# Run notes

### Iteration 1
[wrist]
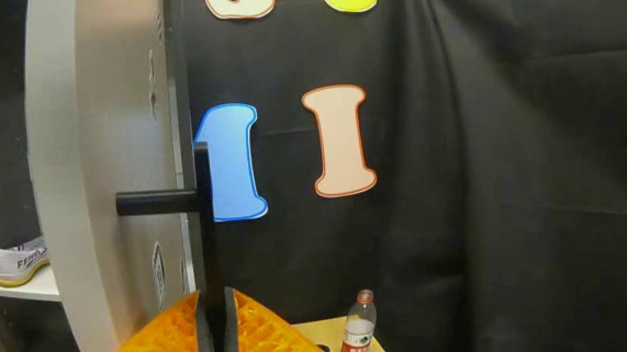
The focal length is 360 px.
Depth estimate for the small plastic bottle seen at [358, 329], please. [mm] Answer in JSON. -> {"answer_mm": 648}
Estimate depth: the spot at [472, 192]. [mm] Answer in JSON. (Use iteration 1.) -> {"answer_mm": 857}
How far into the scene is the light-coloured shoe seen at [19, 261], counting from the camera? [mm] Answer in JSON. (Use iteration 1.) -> {"answer_mm": 398}

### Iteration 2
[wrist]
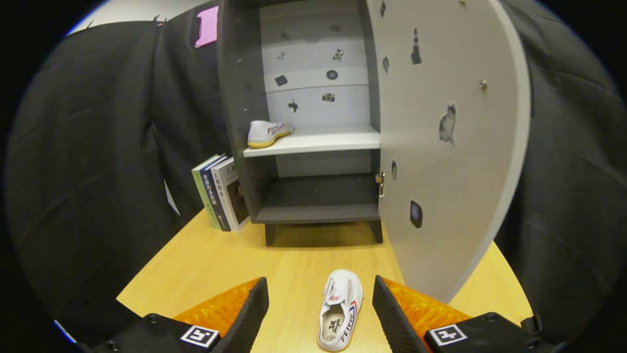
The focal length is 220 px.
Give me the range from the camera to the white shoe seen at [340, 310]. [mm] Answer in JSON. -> {"answer_mm": 339}
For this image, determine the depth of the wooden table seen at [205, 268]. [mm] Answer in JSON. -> {"answer_mm": 531}
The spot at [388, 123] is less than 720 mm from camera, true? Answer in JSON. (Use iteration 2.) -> {"answer": true}

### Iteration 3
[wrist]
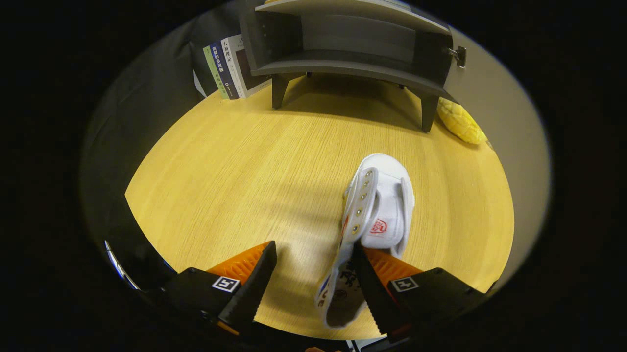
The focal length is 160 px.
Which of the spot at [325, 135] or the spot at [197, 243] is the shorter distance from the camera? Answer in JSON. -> {"answer": "spot at [197, 243]"}
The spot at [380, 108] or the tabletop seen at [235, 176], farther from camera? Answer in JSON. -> {"answer": "spot at [380, 108]"}

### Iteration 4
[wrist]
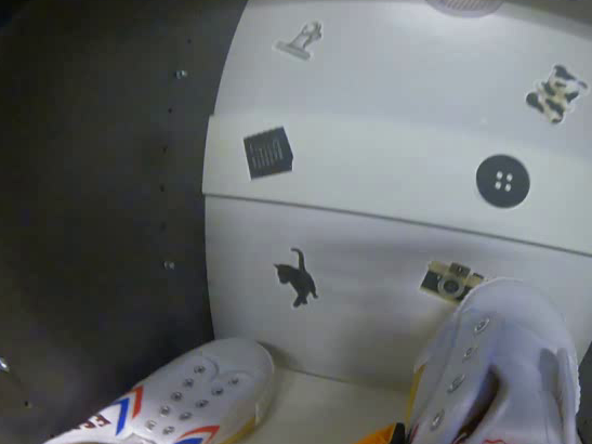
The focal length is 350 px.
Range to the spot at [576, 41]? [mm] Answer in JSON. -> {"answer_mm": 168}
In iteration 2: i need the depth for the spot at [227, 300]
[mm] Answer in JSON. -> {"answer_mm": 101}
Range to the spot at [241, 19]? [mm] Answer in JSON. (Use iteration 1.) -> {"answer_mm": 778}

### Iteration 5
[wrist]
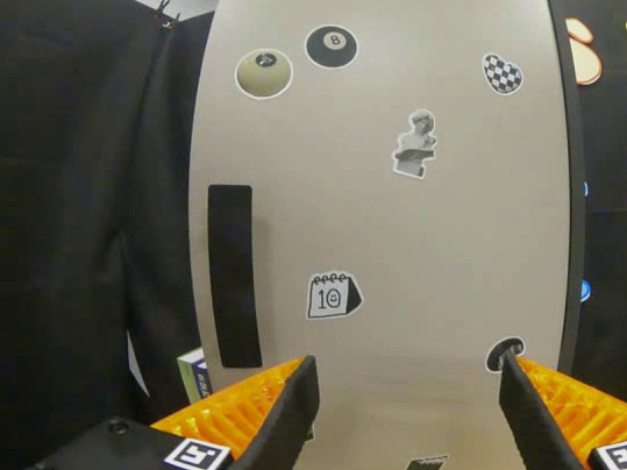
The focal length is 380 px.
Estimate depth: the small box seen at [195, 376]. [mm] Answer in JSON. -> {"answer_mm": 619}
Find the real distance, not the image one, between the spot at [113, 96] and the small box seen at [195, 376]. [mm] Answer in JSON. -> {"answer_mm": 938}
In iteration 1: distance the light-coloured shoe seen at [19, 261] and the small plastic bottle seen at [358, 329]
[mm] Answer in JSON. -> {"answer_mm": 617}
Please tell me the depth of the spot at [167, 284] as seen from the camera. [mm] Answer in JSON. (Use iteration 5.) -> {"answer_mm": 994}
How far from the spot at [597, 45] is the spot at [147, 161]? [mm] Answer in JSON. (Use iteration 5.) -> {"answer_mm": 1238}
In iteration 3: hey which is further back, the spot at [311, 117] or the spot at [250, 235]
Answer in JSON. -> {"answer": "spot at [311, 117]"}
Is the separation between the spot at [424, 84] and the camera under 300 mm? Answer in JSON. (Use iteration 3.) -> {"answer": true}
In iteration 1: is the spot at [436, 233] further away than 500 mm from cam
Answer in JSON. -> {"answer": true}
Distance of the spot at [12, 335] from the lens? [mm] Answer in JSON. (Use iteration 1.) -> {"answer_mm": 399}
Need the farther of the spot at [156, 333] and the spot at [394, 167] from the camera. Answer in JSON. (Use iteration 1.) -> {"answer": "spot at [394, 167]"}
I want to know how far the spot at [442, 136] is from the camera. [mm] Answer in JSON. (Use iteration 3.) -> {"answer_mm": 261}
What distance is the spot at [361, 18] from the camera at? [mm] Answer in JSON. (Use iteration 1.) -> {"answer_mm": 867}
